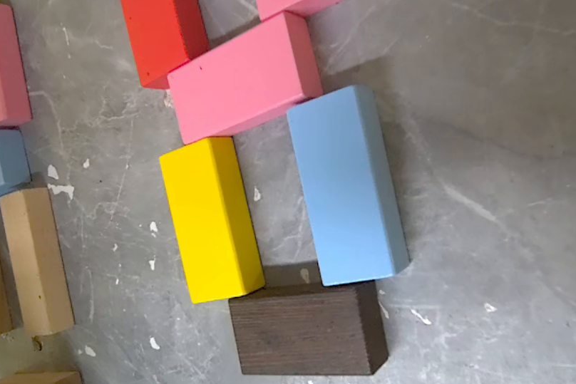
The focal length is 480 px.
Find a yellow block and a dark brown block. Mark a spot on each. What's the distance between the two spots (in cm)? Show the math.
Yellow block: pixel (201, 173), depth ≈ 19.2 cm
Dark brown block: pixel (306, 330), depth ≈ 17.6 cm
Gap in the image plane ≈ 6.9 cm
Depth gap = 19.2 - 17.6 = 1.6 cm
Distance = √(gap in the image plane² + depth gap²) = √(6.9² + 1.6²) = 7.1 cm
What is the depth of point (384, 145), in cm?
16.9
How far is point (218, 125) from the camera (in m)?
0.19
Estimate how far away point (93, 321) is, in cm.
26.3
